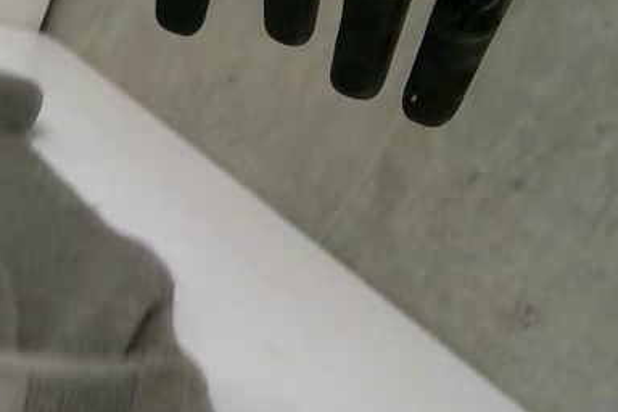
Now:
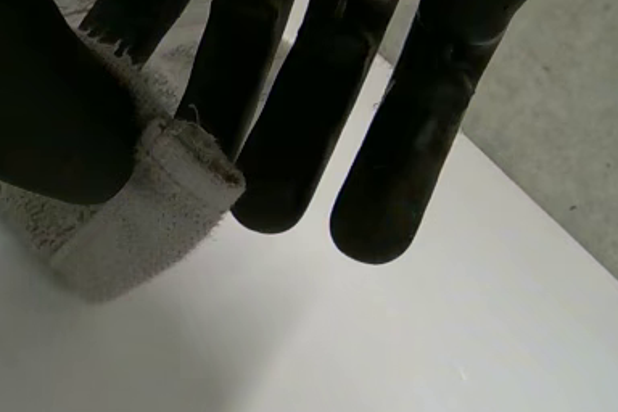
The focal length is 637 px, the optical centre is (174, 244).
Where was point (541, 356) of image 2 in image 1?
out of view
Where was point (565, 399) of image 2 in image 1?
out of view
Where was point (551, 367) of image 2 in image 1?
out of view
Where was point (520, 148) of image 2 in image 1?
out of view
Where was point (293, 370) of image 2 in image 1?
out of view
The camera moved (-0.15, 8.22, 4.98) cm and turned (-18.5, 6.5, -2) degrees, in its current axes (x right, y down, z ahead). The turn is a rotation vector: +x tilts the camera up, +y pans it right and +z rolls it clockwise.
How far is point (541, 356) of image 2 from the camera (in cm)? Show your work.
In image 1: out of view, so can't triangulate
Depth by eye ~ 35.4 cm
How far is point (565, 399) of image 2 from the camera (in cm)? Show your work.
In image 1: out of view, so can't triangulate
Depth by eye ~ 33.4 cm
